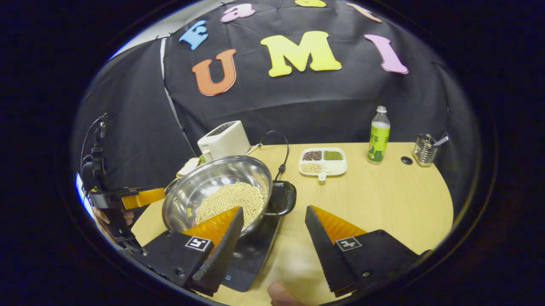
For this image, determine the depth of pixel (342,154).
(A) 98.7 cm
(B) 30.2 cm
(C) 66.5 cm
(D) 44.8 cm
D
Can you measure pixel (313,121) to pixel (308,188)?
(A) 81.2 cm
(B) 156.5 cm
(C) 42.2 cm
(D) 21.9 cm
C
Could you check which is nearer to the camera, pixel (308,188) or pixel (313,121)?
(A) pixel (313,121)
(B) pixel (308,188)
B
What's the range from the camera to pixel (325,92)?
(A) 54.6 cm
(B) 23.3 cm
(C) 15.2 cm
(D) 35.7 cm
A
